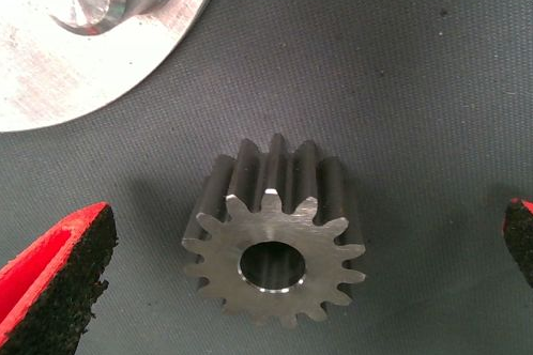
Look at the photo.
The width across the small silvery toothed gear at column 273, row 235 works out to 4 centimeters.
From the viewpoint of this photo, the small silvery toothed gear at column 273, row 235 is 9 centimeters away.
